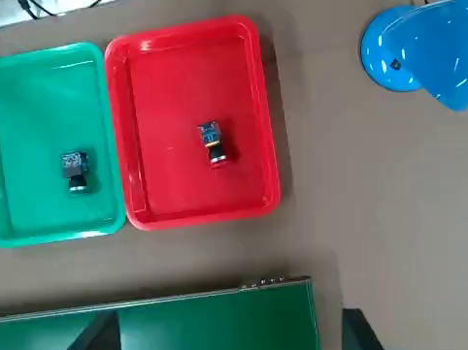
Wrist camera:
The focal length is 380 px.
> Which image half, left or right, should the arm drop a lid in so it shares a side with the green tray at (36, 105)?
left
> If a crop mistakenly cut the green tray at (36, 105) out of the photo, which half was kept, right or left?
right
